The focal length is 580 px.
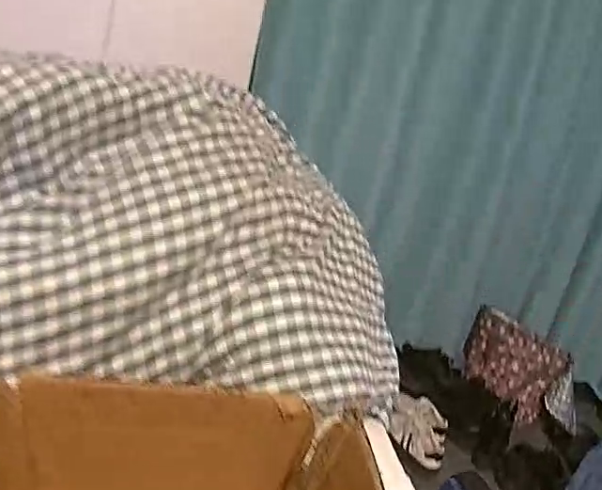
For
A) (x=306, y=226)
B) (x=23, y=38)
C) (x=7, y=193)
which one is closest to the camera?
(x=7, y=193)

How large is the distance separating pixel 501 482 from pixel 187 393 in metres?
1.414

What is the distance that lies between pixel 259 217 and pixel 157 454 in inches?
10.17

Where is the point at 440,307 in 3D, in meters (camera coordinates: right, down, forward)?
(0.459, 0.193, 1.850)

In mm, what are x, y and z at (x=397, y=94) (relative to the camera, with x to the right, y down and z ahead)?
(260, -393, 1476)

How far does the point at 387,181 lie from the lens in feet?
5.197

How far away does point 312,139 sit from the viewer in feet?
4.833

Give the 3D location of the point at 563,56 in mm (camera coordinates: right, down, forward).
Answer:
(799, -567, 1550)

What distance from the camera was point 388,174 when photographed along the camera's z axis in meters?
1.575

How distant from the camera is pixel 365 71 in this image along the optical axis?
1428mm

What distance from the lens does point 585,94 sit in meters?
1.617

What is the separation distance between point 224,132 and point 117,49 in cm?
75.0

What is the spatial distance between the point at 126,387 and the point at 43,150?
0.258 m

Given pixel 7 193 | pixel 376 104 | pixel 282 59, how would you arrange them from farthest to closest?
pixel 376 104, pixel 282 59, pixel 7 193

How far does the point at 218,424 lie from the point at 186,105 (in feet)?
1.141

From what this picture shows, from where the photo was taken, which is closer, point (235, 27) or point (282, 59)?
point (235, 27)

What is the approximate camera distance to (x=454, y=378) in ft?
5.836

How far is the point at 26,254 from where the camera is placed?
0.455 meters

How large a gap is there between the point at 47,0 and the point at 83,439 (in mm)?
1079

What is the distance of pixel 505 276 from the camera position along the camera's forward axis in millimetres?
1860

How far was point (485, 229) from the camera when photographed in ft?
5.754

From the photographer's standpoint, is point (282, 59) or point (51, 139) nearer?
point (51, 139)

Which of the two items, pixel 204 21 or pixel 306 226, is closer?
pixel 306 226
